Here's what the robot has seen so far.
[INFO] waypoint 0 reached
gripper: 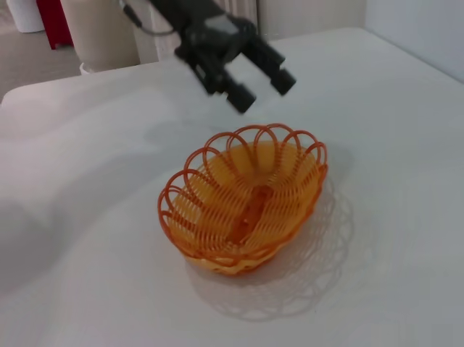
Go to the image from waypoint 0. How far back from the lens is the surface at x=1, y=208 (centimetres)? 42.3
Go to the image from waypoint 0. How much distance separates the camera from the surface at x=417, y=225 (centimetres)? 35.5
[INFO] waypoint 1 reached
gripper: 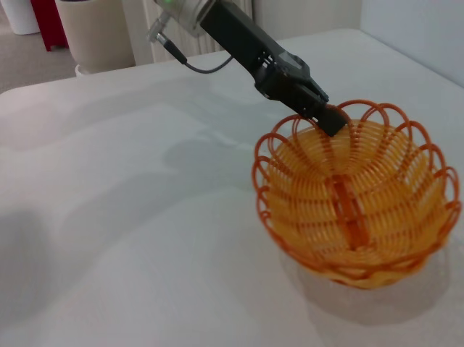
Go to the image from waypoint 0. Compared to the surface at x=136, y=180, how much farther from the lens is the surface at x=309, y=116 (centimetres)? 7.6
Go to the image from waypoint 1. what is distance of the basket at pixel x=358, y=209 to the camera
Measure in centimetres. 34.8
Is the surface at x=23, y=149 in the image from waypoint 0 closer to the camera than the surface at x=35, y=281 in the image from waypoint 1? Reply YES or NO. NO
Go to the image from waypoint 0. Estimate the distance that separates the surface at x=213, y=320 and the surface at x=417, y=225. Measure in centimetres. 18.0
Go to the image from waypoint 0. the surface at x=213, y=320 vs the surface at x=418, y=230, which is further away surface at x=418, y=230
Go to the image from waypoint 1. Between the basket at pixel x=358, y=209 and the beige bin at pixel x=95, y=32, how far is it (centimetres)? 151.1
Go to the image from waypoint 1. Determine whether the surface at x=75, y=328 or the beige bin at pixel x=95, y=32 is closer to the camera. surface at x=75, y=328
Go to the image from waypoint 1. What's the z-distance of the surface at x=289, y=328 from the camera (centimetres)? 28.7
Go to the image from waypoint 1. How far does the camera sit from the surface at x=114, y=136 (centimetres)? 51.6
